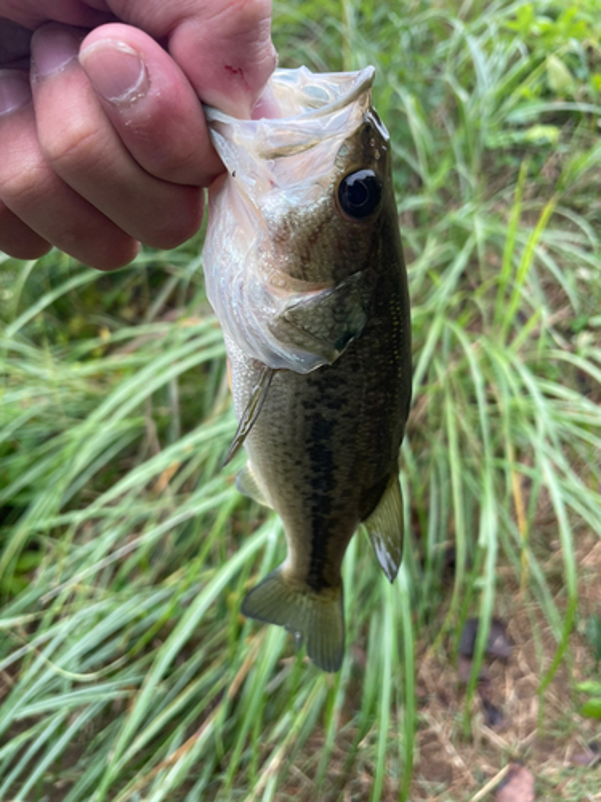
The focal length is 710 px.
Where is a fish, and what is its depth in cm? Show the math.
Pixel: (314, 337)
Edge pixels: (300, 68), (329, 669)
Size in pixels = √((329 − 300)² + (669 − 68)²) = 602 px
Real size ≈ 14.0 cm
Depth = focal length × real size / size in pixels = 710 × 14.0 / 602 = 16.5 cm
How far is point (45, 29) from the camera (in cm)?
15.8
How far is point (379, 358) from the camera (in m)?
0.17
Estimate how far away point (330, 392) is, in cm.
17.8
